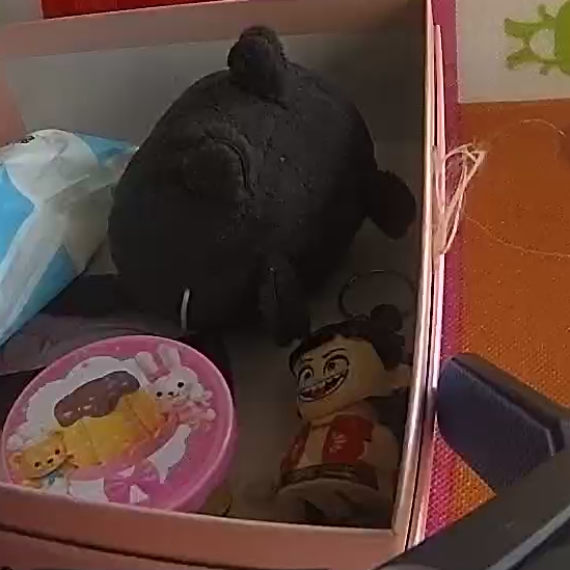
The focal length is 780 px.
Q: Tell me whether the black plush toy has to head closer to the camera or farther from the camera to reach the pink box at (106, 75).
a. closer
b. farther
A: b
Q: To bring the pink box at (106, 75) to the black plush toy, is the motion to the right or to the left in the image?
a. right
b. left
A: a
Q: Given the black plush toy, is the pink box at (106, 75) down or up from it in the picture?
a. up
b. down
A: a
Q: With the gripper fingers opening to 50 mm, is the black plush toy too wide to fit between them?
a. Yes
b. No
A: a
